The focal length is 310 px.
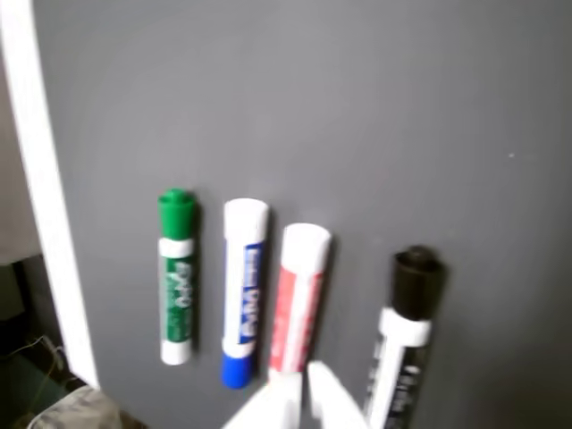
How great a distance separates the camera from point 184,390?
0.805 ft

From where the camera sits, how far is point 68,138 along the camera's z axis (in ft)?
0.749

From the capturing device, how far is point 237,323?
6.65 inches

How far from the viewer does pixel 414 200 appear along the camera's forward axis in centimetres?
12.3

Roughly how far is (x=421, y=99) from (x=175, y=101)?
12.4 cm

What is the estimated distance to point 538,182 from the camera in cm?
10.2

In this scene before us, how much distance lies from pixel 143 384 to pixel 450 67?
31.8 cm

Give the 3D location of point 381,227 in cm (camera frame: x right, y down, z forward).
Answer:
(4.1, 0.4, 13.3)

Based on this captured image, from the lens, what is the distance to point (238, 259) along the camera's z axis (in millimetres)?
155

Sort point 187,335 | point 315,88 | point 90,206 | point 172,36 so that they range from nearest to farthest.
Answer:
1. point 315,88
2. point 172,36
3. point 187,335
4. point 90,206

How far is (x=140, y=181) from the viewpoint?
0.202m

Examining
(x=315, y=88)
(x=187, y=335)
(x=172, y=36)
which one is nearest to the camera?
(x=315, y=88)

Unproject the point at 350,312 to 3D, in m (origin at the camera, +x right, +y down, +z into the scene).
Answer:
(0.032, 0.046, 0.152)

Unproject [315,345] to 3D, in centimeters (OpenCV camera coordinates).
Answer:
(1.6, 6.9, 16.9)

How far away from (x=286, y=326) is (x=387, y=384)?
0.167ft

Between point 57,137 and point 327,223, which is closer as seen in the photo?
point 327,223

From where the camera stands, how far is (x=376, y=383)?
0.138m

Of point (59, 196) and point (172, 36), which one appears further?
point (59, 196)

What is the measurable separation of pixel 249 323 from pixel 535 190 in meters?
0.140

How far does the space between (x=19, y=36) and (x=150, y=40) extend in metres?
0.147

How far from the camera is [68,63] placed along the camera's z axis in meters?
0.205

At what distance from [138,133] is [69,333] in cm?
26.5
